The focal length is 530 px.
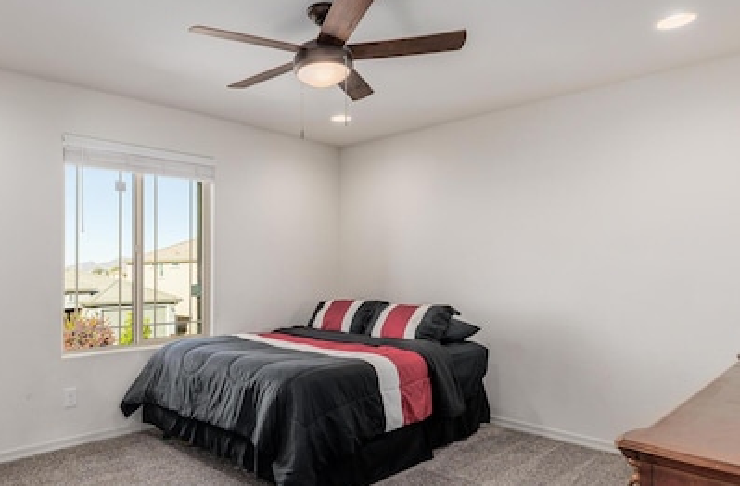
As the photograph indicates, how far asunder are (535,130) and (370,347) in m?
2.02

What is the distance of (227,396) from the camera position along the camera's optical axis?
2915 mm

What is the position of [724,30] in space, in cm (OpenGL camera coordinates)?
(178, 107, -317)

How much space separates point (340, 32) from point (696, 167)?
2495 mm

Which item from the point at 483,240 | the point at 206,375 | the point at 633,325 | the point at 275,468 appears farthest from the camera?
the point at 483,240

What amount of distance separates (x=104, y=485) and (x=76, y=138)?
222 cm

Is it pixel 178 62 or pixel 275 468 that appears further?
pixel 178 62

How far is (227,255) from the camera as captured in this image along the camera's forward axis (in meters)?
4.24

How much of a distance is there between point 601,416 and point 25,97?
14.1 ft

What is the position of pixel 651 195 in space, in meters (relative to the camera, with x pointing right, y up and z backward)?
(1.73, 0.28, -3.74)

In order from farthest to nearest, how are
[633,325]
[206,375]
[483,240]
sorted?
1. [483,240]
2. [633,325]
3. [206,375]

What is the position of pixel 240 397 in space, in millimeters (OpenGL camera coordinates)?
(-723, -858, -2824)

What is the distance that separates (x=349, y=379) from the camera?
2.90 metres

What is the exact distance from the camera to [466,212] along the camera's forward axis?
4536 millimetres

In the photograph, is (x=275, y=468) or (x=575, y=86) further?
(x=575, y=86)

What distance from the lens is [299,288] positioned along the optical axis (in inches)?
193

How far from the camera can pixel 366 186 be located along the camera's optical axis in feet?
17.0

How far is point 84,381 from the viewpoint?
3.34m

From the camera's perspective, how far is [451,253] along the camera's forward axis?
461 cm

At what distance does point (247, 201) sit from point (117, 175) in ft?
3.68

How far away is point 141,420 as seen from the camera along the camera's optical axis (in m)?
3.62

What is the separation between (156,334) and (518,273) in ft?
9.19

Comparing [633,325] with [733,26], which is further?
[633,325]
